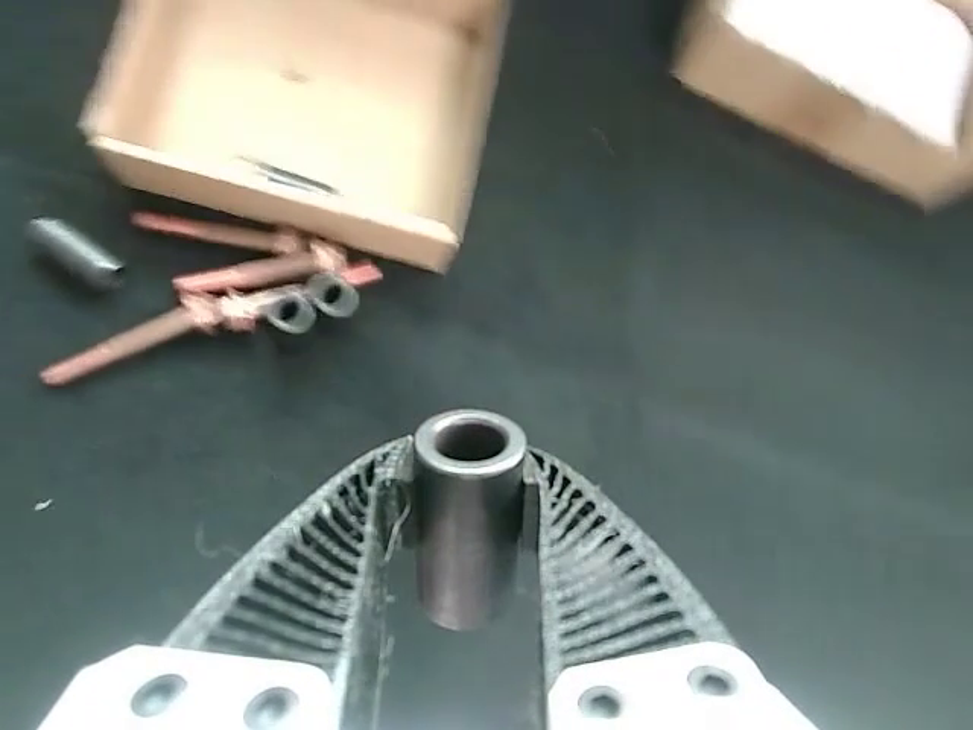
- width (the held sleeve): 1.9 cm
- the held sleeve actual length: 4.2 cm
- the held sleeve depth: 12.3 cm
